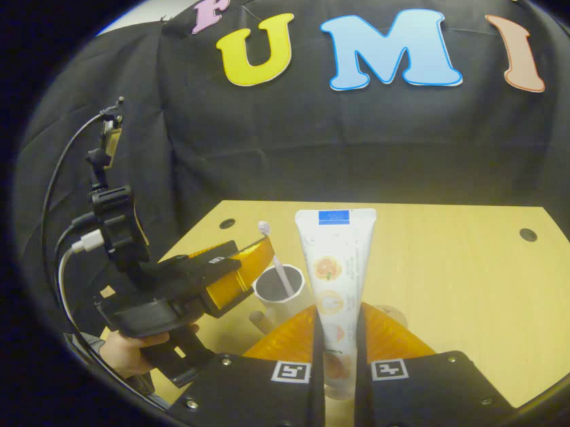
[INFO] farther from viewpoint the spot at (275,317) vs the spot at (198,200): The spot at (198,200).
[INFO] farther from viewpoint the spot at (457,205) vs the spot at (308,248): The spot at (457,205).
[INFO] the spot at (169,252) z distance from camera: 23.6 inches.
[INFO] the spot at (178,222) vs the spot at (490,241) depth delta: 28.9 inches.
